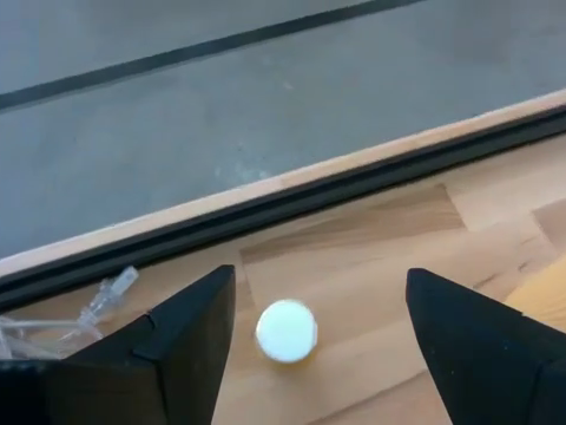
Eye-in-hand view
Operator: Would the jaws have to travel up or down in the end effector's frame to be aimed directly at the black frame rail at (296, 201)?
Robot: Down.
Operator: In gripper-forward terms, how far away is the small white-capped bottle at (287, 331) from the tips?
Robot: ~0.045 metres.
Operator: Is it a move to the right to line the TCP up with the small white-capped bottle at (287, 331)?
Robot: No.
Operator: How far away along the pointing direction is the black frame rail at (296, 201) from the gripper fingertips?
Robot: ~0.176 metres.
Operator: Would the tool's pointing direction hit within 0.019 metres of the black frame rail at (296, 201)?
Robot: No.
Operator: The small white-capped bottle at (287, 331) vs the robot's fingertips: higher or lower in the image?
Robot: Lower.
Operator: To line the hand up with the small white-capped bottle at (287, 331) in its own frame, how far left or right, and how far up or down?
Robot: Left 0.010 metres, then down 0.050 metres.
